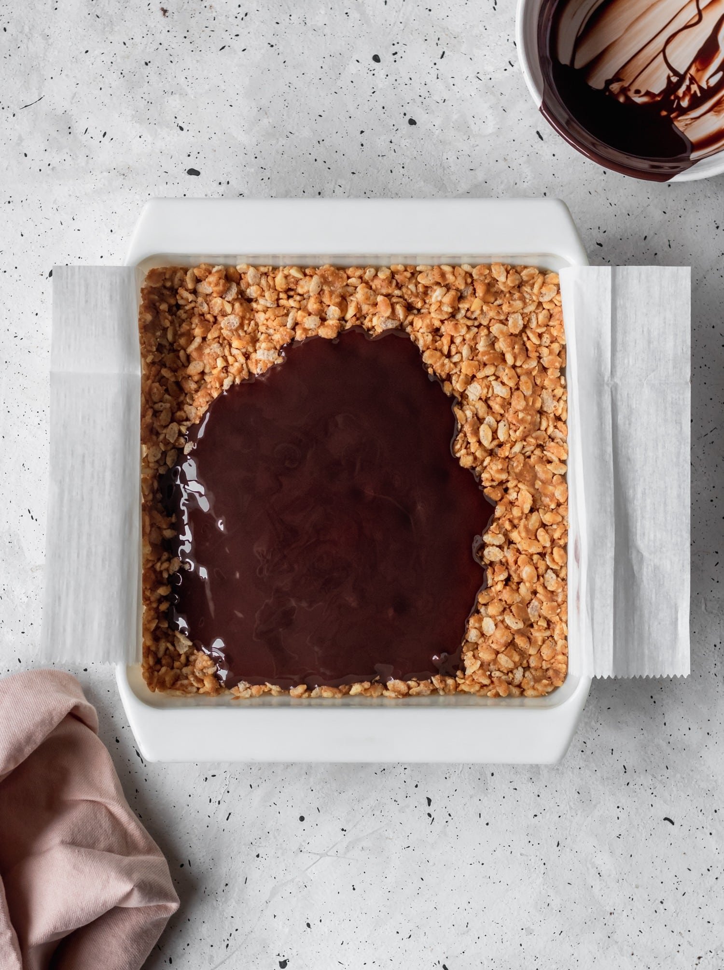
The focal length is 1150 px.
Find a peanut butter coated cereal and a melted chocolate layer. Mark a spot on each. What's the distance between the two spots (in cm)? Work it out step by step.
Peanut butter coated cereal: at (492, 437), depth ≈ 56.0 cm
Melted chocolate layer: at (327, 523), depth ≈ 55.3 cm
Gap in the image plane ≈ 8.9 cm
Depth gap = 56.0 − 55.3 = 0.7 cm
Distance = √(gap in the image plane² + depth gap²) = √(8.9² + 0.7²) = 8.9 cm
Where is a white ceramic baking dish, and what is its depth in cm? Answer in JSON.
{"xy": [362, 715], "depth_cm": 54.2}
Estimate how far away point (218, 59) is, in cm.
61.3
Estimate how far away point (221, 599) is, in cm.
55.7
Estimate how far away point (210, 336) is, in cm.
56.3
